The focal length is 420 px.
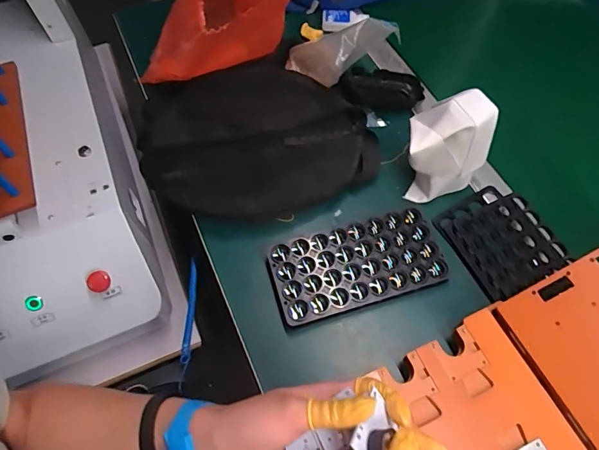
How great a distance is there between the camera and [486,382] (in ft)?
1.360

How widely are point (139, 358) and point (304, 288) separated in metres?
0.341

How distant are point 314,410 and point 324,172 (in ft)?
1.024

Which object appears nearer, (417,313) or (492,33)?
(417,313)

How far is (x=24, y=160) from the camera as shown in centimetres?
56.1

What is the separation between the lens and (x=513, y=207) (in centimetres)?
52.5

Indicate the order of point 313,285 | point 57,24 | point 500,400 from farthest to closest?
point 57,24, point 313,285, point 500,400

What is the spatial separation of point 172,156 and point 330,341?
308 millimetres

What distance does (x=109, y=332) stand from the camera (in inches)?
23.72

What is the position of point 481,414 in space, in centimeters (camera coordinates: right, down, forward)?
(17.3, 17.9, 40.2)

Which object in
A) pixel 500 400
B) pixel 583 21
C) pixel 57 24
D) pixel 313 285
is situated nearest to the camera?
pixel 500 400

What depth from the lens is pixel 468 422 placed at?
1.309 ft

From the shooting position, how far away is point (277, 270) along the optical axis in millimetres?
488

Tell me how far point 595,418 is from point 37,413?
494 millimetres

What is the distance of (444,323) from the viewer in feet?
1.569

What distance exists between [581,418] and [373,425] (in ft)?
0.741

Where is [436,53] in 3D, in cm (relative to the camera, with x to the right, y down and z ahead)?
(28.7, -36.0, 89.0)

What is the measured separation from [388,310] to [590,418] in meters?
0.206

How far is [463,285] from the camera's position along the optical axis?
1.637ft

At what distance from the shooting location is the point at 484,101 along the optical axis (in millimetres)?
469

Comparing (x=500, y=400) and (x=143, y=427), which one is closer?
(x=143, y=427)

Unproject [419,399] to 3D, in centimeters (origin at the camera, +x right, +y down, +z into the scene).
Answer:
(11.6, 16.8, 40.9)

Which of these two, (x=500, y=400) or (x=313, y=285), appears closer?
(x=500, y=400)
